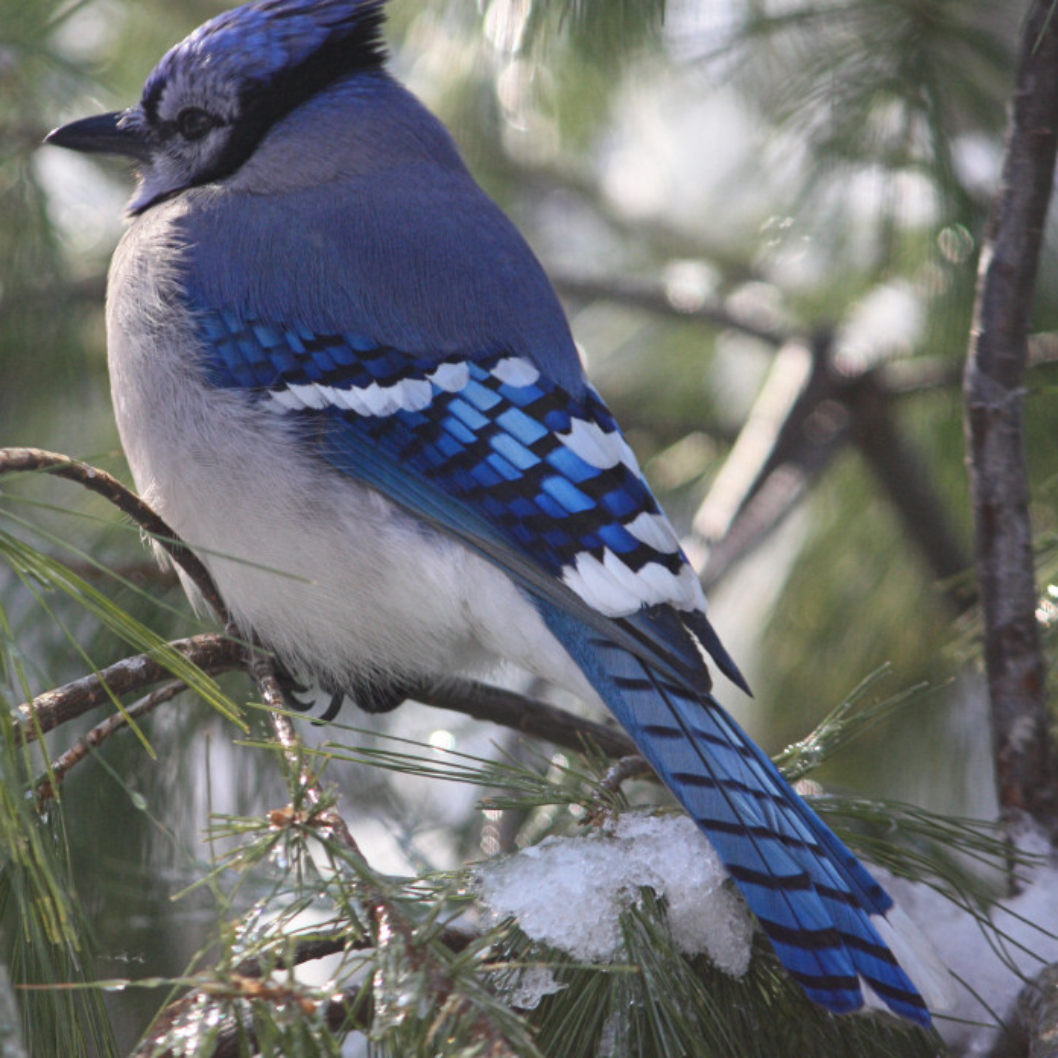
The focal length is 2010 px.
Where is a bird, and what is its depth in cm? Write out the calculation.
Pixel: (417, 438)
Edges: (148, 81), (914, 1022)
Size in pixels = sqrt((914 - 148)^2 + (1022 - 81)^2) = 1213 px
Real size: about 24.5 cm
Distance = focal length * real size / size in pixels = 2010 * 24.5 / 1213 = 40.6 cm
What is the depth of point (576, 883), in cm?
30.0
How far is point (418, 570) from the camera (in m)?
0.395
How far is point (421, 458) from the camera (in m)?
0.393
